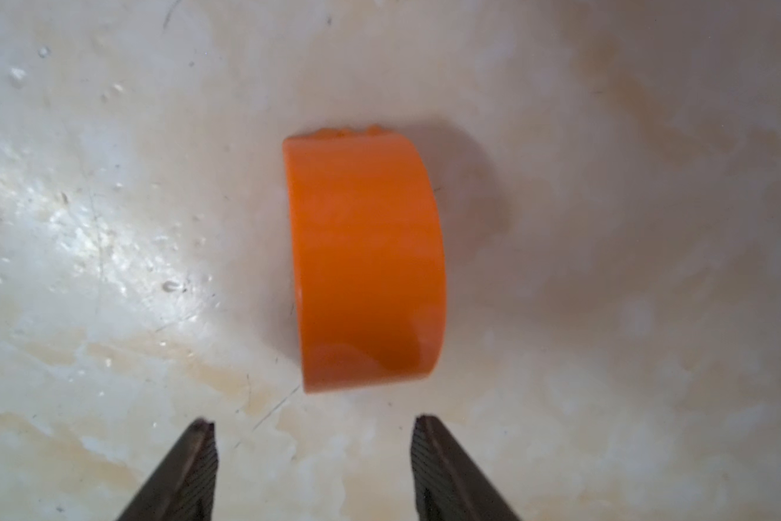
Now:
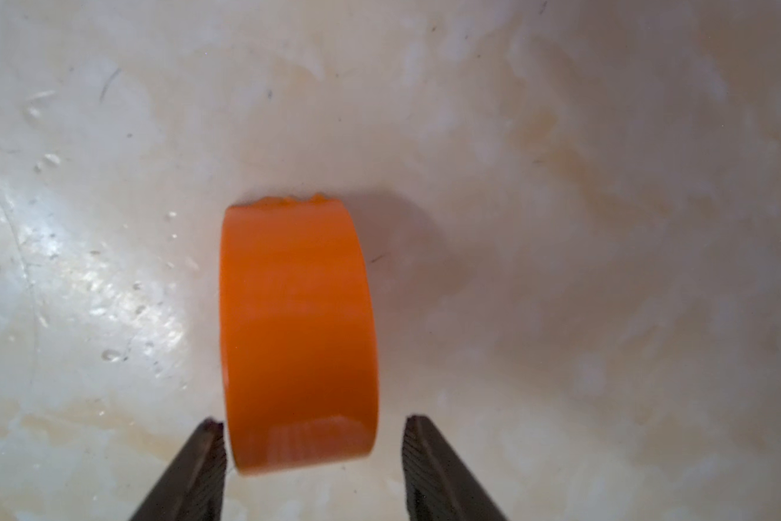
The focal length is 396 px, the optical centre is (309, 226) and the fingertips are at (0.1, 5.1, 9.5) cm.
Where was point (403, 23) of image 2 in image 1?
out of view
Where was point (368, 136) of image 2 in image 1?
[426, 65]
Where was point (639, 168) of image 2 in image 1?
[702, 99]
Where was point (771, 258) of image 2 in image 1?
out of view
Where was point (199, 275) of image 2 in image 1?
[256, 208]
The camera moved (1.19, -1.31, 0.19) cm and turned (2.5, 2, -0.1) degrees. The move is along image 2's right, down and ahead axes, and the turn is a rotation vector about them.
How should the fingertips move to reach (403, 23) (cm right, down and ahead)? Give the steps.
In image 1: out of view, so can't triangulate
Depth by eye ≈ 10.2 cm
Right of the camera ≈ 2.4 cm
Down from the camera ≈ -4.9 cm
Offset = (right, down, depth) - fingertips = (2.4, -4.9, 10.2) - (0.1, 5.1, 9.5) = (2.3, -10.0, 0.7) cm
If I closed now, would that point be between the fingertips? no
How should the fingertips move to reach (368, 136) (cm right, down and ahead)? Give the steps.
In image 1: (426, 65)
Lens distortion: small, but non-square pixels can throw off triangulation
Depth by eye ≈ 10.9 cm
Right of the camera ≈ 1.6 cm
Down from the camera ≈ -2.3 cm
Offset = (right, down, depth) - fingertips = (1.6, -2.3, 10.9) - (0.1, 5.1, 9.5) = (1.5, -7.4, 1.4) cm
If I closed now, would that point be between the fingertips? no
